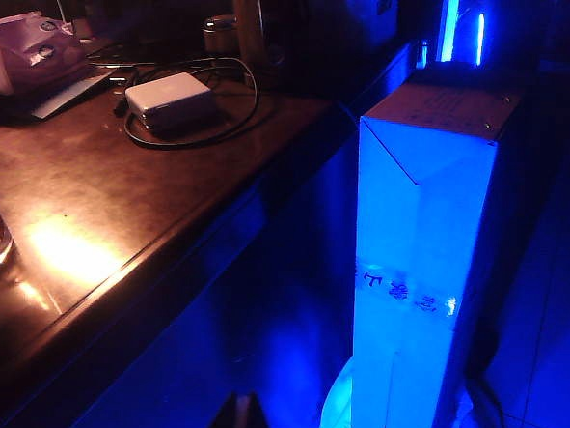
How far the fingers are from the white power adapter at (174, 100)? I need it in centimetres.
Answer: 41.9 cm.
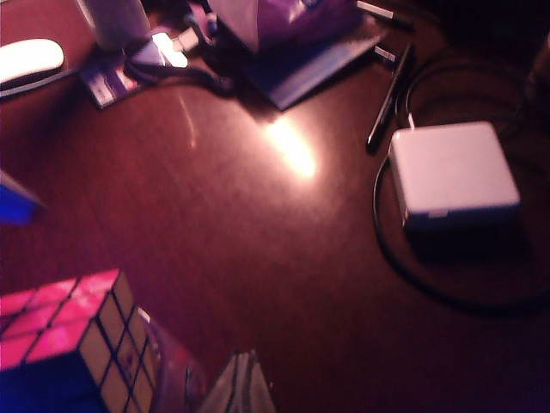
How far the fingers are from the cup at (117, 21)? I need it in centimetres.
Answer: 43.3 cm.
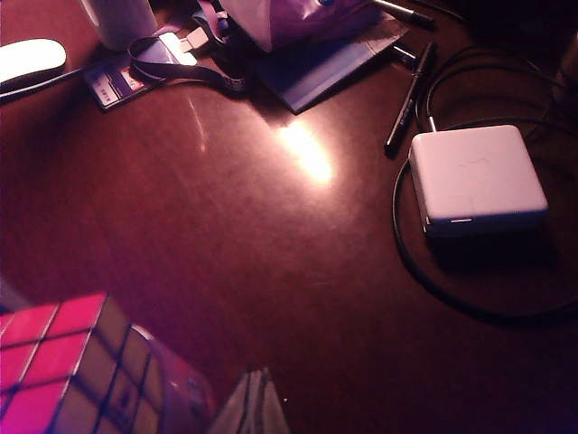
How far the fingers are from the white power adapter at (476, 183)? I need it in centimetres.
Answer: 24.3 cm.
